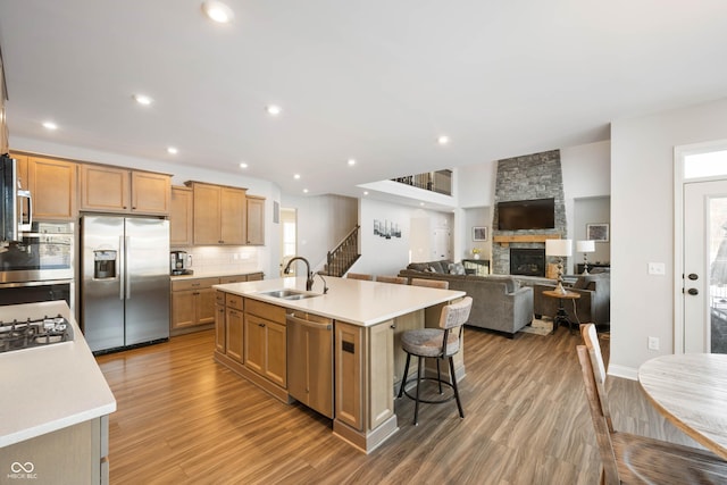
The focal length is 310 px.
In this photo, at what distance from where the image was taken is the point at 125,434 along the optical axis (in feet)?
7.70

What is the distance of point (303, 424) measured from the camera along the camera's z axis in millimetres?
2482

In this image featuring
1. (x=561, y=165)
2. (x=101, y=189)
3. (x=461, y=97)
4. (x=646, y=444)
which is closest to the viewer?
(x=646, y=444)

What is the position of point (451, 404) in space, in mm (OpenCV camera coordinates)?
(790, 1458, 2789)

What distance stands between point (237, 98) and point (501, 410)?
359cm

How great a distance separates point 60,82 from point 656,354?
5.98 meters

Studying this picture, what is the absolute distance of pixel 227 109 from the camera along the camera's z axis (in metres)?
3.02

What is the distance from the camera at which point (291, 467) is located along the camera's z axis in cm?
201

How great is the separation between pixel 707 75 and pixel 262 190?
6172 mm

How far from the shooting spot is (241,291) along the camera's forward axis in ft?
10.8

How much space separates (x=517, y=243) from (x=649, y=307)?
6798 mm

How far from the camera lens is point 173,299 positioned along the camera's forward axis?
464cm

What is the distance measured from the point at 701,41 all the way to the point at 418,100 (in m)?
1.88

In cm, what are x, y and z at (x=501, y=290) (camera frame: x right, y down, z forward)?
(210, 73, 472)

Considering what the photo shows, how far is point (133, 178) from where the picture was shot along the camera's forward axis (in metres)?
4.30

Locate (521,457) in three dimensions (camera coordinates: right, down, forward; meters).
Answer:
(1.07, 1.45, 2.10)

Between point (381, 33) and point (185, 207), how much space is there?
436cm

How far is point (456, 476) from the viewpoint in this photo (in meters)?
1.93

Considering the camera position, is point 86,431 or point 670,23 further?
point 670,23

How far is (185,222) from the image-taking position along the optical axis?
198 inches

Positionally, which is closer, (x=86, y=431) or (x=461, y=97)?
(x=86, y=431)

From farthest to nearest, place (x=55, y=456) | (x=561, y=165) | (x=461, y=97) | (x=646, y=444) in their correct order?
1. (x=561, y=165)
2. (x=461, y=97)
3. (x=646, y=444)
4. (x=55, y=456)

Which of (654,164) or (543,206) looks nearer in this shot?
(654,164)
